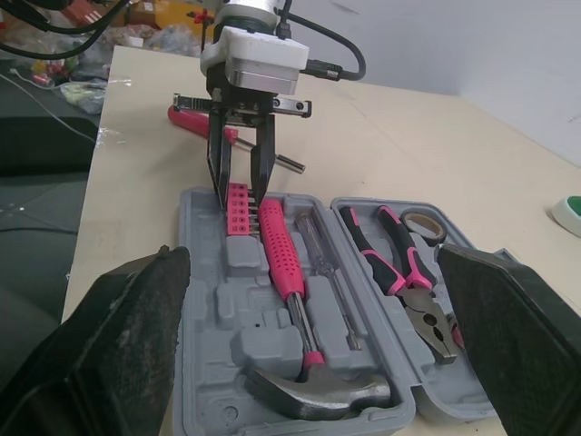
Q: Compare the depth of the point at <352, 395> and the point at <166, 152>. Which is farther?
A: the point at <166, 152>
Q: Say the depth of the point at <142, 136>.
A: 37.7 cm
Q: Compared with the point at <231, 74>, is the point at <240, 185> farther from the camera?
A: yes
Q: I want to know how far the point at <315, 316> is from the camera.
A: 21.7 cm
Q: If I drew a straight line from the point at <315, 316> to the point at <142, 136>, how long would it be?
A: 27.7 cm
